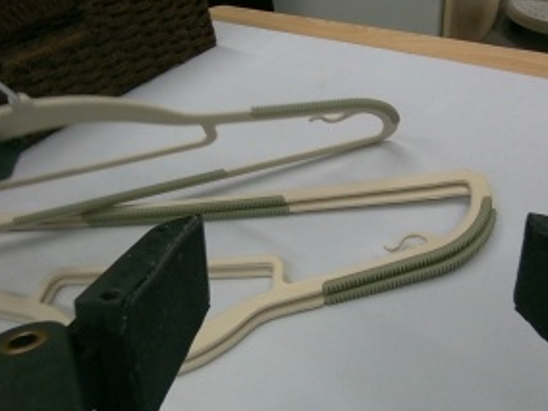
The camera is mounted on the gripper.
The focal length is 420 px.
> Need depth of the dark brown wicker basket at (110, 29) from the camera. (Unit: m) Number only.
0.435
> How far into the scene is the surface at (510, 253), counting from the camera (m)? Number only.
0.229
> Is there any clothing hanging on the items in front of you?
No, they're bare.
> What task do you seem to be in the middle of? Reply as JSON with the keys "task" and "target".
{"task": "reaching to pick up or sort clothes hangers", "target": "hangers"}
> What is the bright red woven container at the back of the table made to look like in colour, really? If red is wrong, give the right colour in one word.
Brown
> I want to know how far the surface at (325, 16) is from the camera. (Unit: m) Number only.
1.650
